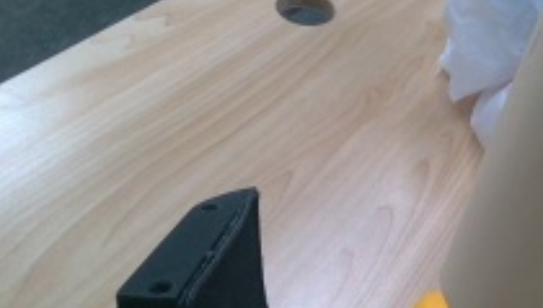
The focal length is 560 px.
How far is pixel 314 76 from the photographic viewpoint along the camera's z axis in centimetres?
42.2

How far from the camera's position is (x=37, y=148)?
0.367 meters

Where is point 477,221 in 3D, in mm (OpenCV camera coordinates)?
(71, 23, 185)

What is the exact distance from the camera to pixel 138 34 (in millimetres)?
444

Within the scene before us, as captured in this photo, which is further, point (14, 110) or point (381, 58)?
point (381, 58)

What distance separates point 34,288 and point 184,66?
0.185 metres

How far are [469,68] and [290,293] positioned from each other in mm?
195

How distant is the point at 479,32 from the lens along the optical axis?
14.09 inches

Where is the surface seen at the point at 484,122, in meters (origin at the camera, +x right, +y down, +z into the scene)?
(0.150, -0.023, 0.378)

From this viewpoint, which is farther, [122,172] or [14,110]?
[14,110]

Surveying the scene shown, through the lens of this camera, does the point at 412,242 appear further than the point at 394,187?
No

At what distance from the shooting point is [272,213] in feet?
1.110

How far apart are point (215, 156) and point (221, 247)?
0.285 metres

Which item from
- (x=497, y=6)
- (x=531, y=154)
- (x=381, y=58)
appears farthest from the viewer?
(x=381, y=58)

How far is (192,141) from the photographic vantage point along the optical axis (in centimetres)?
37.5

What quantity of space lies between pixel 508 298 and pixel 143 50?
32.6 centimetres

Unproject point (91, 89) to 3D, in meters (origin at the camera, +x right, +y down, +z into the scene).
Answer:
(-0.115, -0.042, 0.404)

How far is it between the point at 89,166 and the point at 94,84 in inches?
2.86

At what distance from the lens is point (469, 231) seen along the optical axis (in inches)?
7.52

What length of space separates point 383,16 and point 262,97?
0.146m

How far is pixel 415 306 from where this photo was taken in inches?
11.38

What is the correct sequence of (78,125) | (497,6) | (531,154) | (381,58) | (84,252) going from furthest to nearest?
1. (381,58)
2. (78,125)
3. (497,6)
4. (84,252)
5. (531,154)

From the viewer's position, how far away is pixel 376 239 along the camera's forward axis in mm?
327
